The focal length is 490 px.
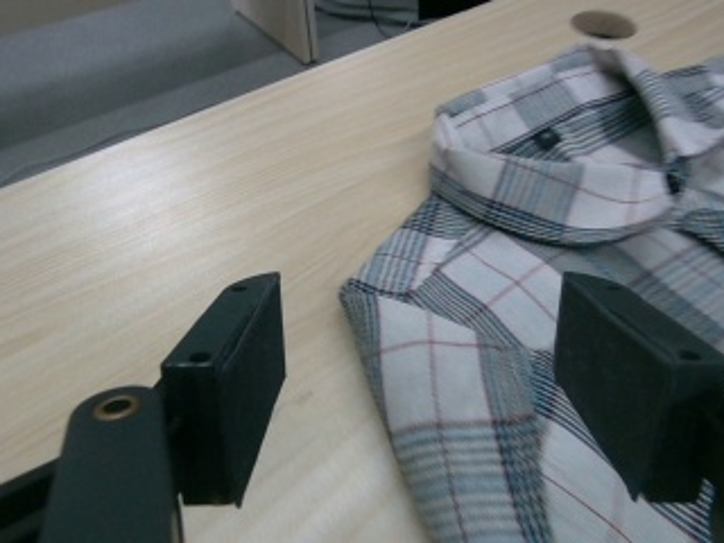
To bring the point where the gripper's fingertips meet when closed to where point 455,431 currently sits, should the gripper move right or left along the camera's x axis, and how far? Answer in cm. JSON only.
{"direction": "right", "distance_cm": 2.0}

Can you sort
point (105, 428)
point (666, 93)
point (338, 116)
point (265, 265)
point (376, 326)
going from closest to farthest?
point (105, 428)
point (376, 326)
point (265, 265)
point (666, 93)
point (338, 116)

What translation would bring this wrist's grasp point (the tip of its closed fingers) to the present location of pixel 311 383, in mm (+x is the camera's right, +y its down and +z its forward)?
(-34, 35, 77)

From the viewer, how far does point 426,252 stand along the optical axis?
0.231 m

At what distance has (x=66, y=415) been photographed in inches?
7.47

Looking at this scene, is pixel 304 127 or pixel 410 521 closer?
pixel 410 521

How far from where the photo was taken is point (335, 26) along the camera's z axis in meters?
1.862

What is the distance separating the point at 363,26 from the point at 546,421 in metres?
1.947

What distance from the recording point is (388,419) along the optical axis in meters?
0.180

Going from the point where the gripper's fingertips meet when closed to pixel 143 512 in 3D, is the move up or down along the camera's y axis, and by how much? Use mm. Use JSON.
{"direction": "down", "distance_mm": 17}

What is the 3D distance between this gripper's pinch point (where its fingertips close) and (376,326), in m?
0.095

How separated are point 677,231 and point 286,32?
1.747 meters

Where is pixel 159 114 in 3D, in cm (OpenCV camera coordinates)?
(-62.4, -48.7, 153.7)

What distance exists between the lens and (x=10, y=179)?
53.48 inches

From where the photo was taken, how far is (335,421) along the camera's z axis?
180mm

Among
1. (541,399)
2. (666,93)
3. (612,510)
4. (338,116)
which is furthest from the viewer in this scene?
(338,116)

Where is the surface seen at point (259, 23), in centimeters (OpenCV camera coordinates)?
(-38.6, -93.6, 186.1)

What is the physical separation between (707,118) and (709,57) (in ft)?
0.303

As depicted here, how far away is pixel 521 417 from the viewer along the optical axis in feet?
0.586

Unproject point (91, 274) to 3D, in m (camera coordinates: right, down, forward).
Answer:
(-0.127, 0.002, 0.234)

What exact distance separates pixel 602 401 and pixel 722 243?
0.187m

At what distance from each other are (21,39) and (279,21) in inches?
39.37

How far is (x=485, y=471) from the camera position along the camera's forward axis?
6.57 inches

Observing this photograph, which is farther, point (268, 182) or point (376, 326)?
point (268, 182)

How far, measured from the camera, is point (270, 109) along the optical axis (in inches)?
12.31

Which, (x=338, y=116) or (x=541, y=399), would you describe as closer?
(x=541, y=399)

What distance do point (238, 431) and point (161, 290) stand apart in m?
0.166
